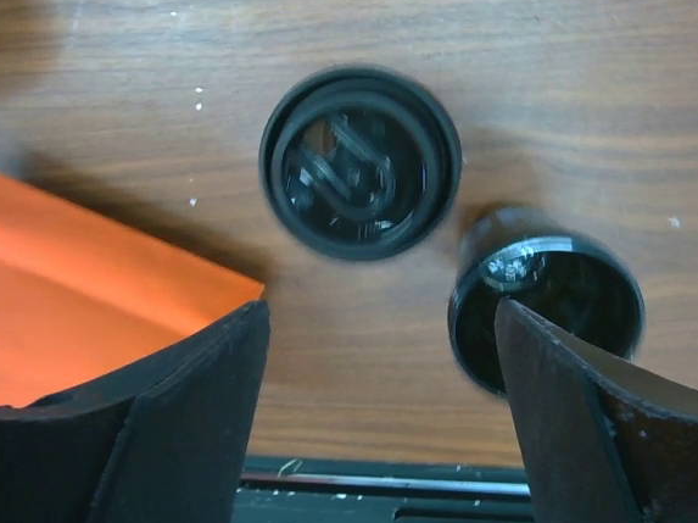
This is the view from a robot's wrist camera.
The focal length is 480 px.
Should the jaws be shifted right to match up with the black cup located at <547, 273>? True or false? Answer: true
Tell me the along-axis distance from the gripper's tips to the black cup located at <547, 273>. Use meters. Just the number. Answer: 0.097
